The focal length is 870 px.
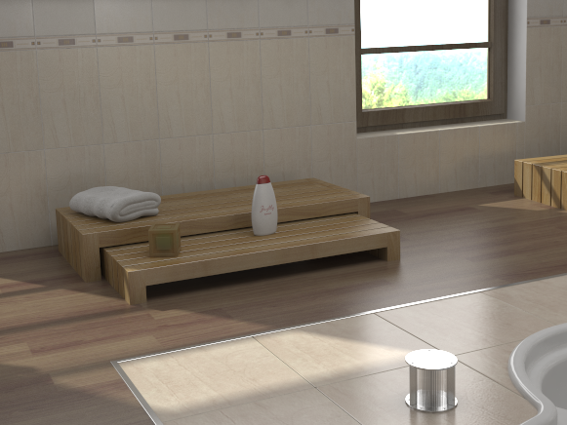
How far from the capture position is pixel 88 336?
10.4 ft

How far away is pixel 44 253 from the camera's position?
4.31 metres

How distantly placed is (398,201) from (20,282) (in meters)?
2.36

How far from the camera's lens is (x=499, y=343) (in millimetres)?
2984

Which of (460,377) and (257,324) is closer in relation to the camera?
(460,377)

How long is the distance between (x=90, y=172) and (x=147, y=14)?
34.5 inches

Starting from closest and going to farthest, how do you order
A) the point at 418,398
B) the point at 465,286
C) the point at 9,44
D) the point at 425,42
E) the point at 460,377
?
the point at 418,398
the point at 460,377
the point at 465,286
the point at 9,44
the point at 425,42

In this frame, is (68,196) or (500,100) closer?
(68,196)

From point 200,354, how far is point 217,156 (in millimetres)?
1964

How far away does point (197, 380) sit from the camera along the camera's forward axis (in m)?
2.76

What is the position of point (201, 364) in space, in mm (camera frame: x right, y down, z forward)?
(-271, 500, 2888)

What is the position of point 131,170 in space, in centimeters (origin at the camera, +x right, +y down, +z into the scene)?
(-81, -23, 457)

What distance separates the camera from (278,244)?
3.82m

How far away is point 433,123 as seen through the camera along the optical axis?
219 inches

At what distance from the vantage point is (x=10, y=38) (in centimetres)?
418

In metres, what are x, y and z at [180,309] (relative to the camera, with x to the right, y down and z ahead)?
(-0.41, 0.38, 3.43)

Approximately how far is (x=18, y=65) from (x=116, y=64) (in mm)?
494

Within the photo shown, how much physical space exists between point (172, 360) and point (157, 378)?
0.50ft

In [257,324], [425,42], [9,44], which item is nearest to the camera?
[257,324]

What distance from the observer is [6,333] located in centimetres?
322

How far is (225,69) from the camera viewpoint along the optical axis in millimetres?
4691

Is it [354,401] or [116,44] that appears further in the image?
[116,44]

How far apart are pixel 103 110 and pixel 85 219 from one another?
69cm
